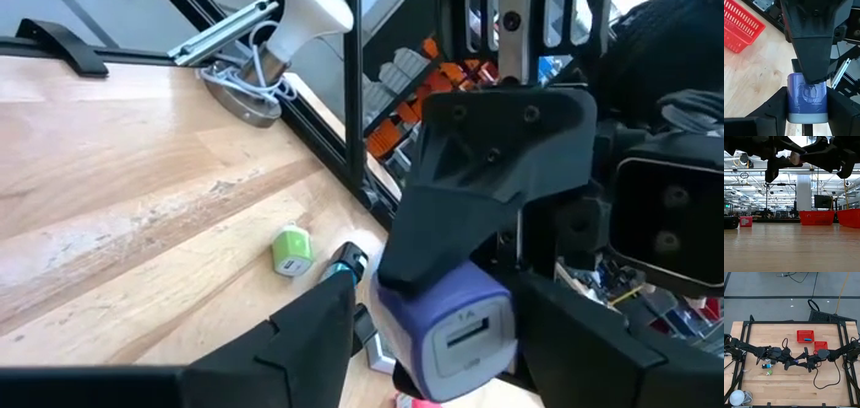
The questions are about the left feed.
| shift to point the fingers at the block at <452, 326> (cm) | 0.3 right / 0.1 down |
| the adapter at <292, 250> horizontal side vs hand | left |
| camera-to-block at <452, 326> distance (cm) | 9.4 |
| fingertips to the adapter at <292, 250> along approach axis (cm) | 21.6 |
